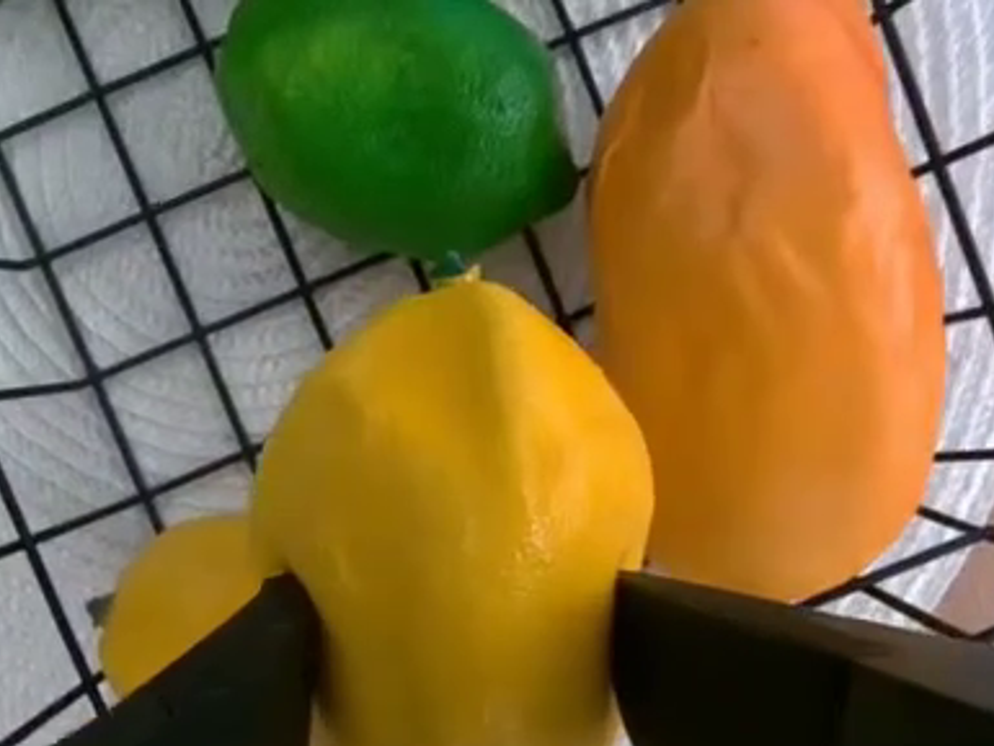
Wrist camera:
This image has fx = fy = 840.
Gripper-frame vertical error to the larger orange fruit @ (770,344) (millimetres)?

27 millimetres up

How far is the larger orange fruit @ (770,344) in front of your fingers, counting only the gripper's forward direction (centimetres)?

3.7 centimetres

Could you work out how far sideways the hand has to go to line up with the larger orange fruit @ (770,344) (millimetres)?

52 millimetres right

